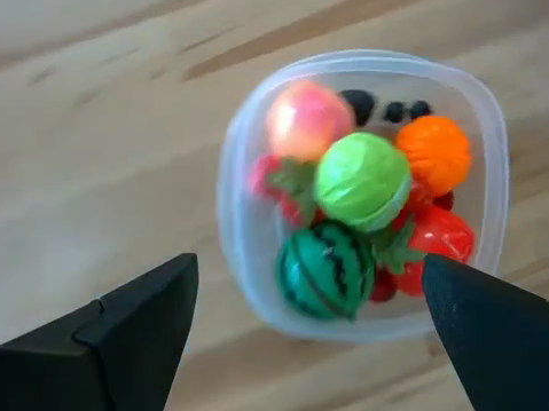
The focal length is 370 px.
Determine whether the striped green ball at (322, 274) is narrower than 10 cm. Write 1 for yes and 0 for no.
1
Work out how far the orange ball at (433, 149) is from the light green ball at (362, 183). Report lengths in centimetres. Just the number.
6.2
